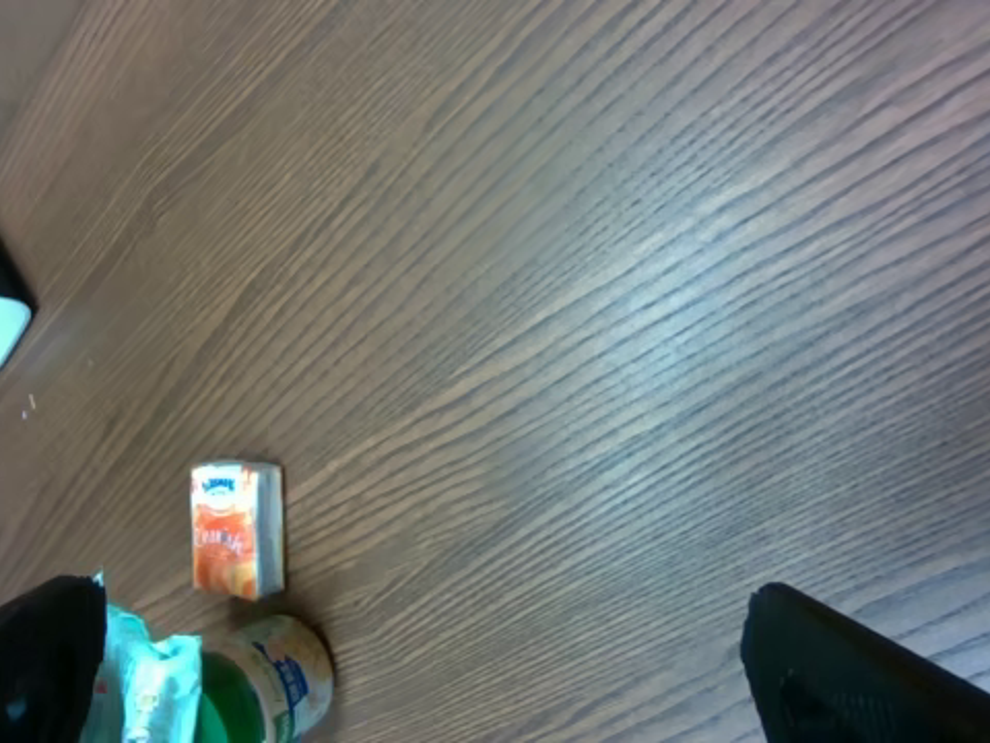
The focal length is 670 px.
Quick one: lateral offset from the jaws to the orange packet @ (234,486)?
4.4 in to the left
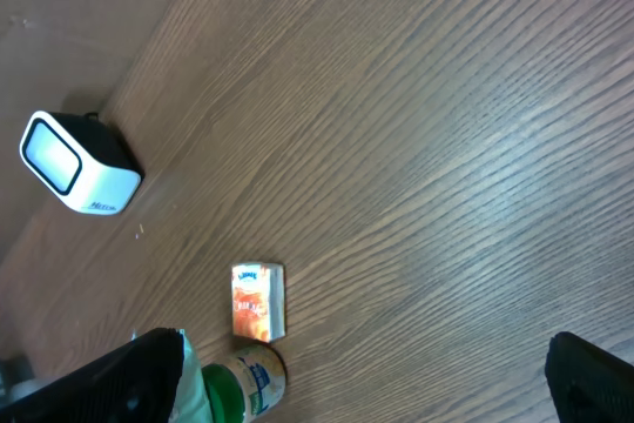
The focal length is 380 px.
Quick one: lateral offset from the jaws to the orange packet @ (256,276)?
4.4 in to the left
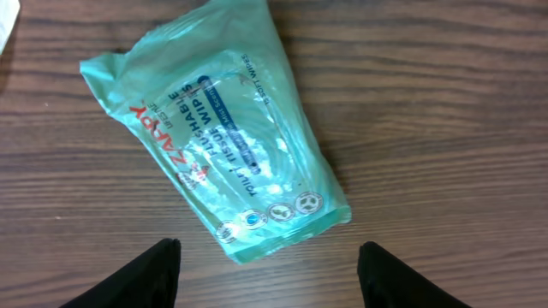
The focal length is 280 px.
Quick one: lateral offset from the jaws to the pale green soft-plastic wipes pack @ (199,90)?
1.1 in to the left
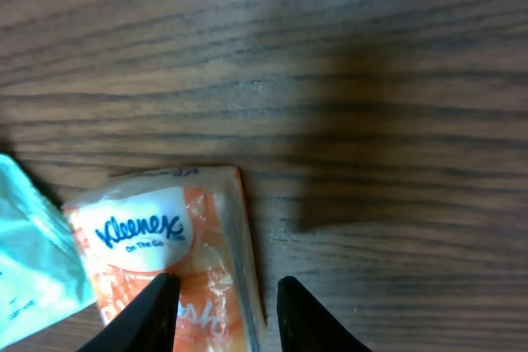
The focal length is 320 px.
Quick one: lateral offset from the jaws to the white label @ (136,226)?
1.1 in to the left
